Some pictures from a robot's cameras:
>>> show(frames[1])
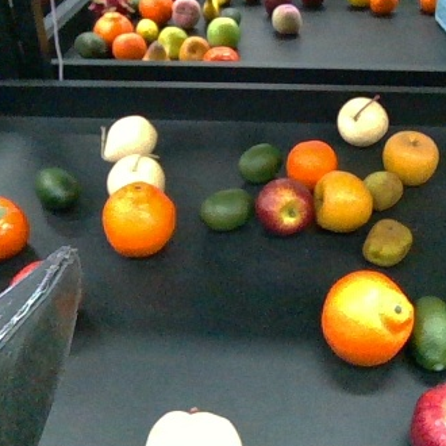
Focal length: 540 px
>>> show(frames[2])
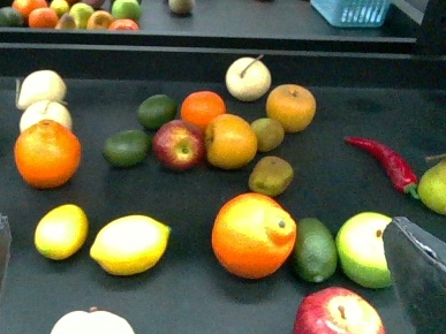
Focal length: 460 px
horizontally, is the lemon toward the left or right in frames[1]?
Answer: Right.
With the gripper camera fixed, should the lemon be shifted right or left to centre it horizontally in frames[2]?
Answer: Right.
